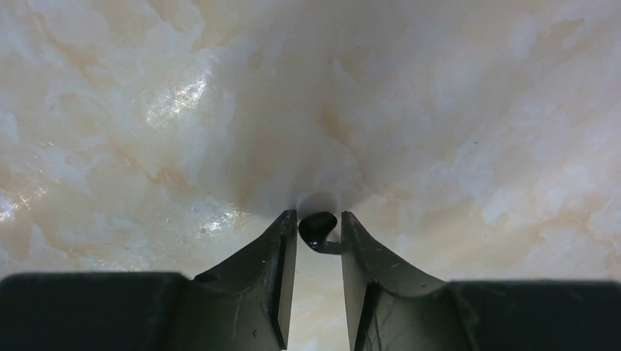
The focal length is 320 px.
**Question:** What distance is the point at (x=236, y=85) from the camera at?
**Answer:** 0.121 m

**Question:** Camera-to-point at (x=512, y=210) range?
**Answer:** 0.172 m

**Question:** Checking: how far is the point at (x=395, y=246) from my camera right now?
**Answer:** 0.171 m

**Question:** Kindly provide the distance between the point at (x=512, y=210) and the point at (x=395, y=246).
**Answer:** 0.068 m

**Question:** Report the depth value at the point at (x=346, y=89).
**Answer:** 0.128 m

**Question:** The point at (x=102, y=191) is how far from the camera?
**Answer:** 0.132 m

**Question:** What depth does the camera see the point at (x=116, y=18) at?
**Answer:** 0.105 m

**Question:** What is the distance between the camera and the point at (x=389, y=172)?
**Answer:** 0.149 m

